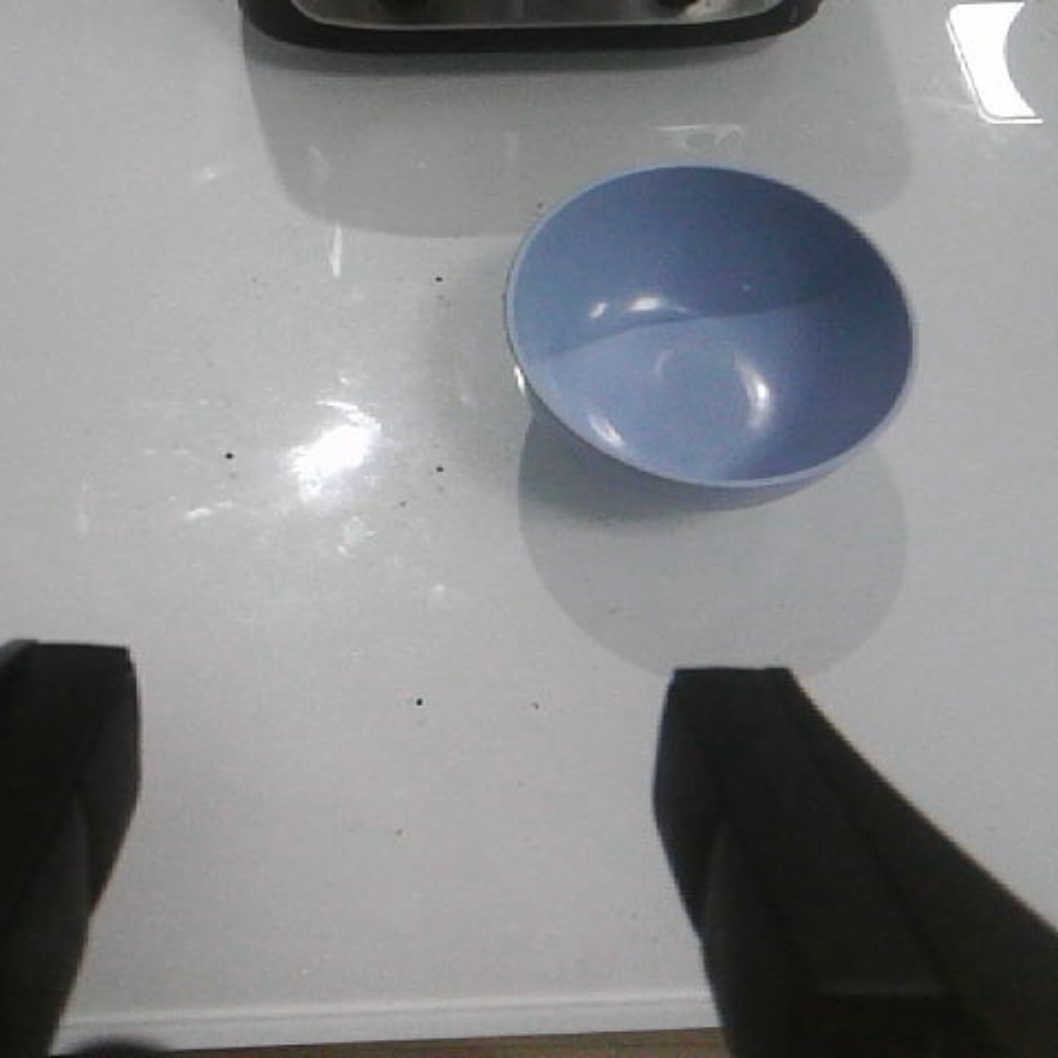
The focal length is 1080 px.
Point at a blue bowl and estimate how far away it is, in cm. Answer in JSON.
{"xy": [708, 325], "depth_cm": 41.6}
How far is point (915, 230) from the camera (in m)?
0.447
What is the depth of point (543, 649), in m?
0.360
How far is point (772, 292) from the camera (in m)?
0.405
